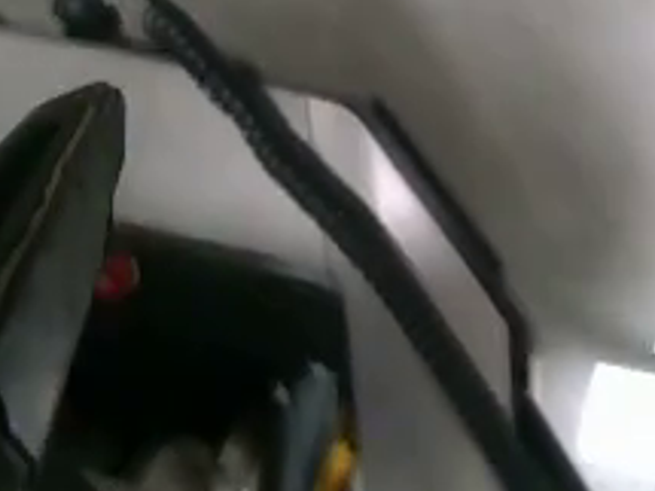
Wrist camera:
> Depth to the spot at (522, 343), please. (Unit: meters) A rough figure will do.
Around 0.58 meters.
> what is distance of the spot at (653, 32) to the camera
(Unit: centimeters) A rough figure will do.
Estimated at 71 centimeters.
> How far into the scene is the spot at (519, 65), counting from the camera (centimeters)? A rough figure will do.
74 centimeters, roughly.
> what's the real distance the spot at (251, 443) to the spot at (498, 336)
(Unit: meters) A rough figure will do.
I get 0.14 meters.
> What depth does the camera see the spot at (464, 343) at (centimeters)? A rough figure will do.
56 centimeters from the camera.
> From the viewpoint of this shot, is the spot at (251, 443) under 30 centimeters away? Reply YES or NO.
NO.
